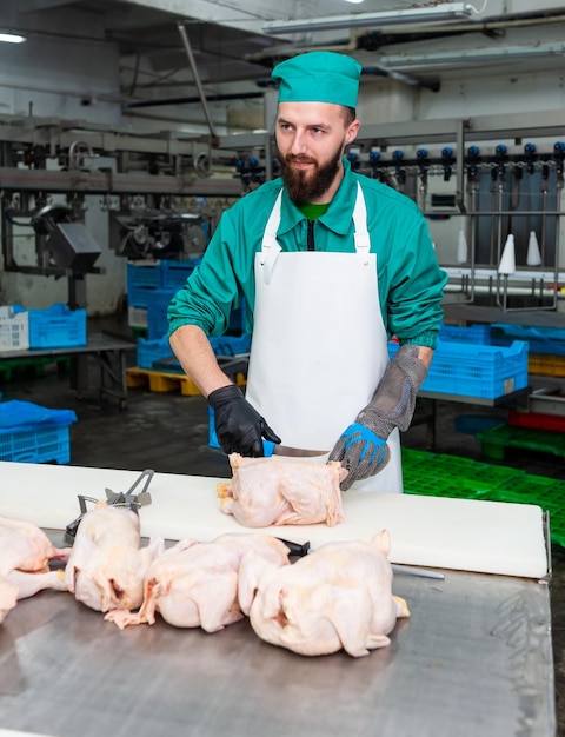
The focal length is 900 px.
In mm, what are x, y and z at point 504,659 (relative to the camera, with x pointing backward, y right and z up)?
(-1459, 359, -471)

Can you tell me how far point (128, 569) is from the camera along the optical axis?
1631 mm

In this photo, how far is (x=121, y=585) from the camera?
1.61 metres

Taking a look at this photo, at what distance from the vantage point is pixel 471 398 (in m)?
5.55

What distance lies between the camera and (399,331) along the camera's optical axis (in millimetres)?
2596

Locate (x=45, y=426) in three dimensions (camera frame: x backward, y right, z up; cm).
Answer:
(-608, -160, -39)

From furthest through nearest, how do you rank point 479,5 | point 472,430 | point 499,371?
point 479,5
point 472,430
point 499,371

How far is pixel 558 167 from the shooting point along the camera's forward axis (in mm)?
5641

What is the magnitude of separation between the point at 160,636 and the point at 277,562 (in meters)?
0.25

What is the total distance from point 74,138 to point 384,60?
3.97 m

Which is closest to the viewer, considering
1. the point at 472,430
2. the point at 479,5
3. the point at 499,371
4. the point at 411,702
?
the point at 411,702

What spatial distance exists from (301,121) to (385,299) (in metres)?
0.57

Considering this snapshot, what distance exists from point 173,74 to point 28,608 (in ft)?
43.5

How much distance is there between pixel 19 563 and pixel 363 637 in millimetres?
680

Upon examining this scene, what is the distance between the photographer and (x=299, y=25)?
6.09 metres

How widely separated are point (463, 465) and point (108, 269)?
10.2m

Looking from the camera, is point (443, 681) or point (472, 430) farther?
point (472, 430)

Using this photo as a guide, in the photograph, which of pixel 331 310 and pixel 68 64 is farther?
pixel 68 64

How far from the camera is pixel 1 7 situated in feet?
34.8

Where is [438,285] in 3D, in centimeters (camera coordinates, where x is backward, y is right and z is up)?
(-261, 45, 24)

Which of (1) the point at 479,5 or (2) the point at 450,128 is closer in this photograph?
(2) the point at 450,128

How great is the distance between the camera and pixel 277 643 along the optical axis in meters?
1.50

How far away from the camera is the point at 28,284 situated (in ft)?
44.0
